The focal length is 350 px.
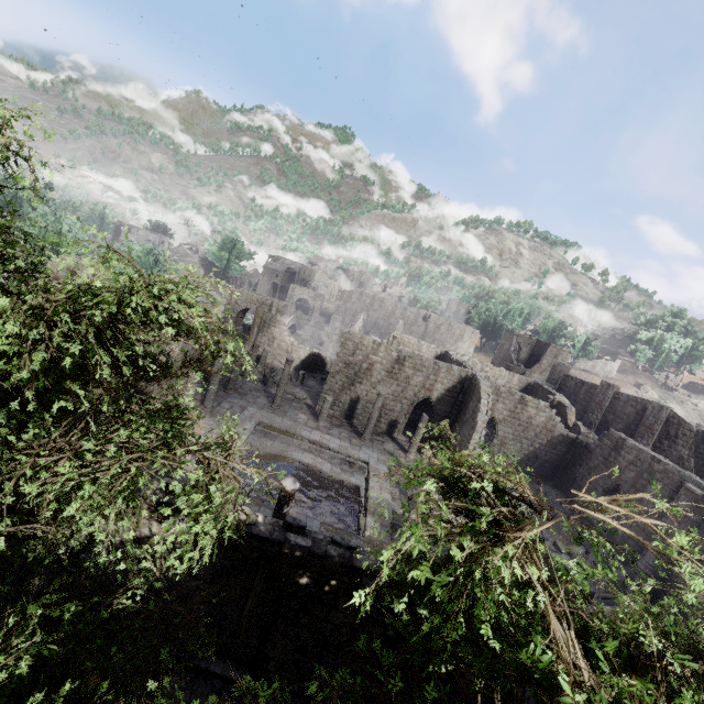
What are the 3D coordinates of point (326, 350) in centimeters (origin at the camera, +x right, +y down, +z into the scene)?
(-486, -31, 6619)

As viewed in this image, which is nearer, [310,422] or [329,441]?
[329,441]

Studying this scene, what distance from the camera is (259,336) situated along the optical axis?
122 ft

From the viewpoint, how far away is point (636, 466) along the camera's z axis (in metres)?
21.6

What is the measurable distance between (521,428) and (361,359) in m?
13.8

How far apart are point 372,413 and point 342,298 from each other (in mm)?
53575

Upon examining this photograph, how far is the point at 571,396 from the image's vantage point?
3625cm

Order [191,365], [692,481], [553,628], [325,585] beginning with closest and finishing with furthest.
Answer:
[553,628], [191,365], [325,585], [692,481]

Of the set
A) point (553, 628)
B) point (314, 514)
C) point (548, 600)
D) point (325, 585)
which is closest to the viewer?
point (553, 628)

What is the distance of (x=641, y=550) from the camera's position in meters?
19.6

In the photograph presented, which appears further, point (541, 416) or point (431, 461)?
point (541, 416)

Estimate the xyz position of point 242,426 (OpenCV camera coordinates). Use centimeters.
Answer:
(-659, 447, 2119)

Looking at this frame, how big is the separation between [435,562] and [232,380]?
22.7m

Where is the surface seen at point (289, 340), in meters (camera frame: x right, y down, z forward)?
(-6.59, -1.23, 37.34)

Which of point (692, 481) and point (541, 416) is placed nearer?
point (692, 481)

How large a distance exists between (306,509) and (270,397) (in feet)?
39.3

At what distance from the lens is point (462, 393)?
27.1 metres

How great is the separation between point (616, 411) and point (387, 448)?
23033 mm

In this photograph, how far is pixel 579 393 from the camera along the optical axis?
35688mm

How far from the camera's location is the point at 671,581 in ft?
57.8

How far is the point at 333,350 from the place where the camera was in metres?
67.5

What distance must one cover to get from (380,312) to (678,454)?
54059 mm

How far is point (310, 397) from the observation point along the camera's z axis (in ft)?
98.3
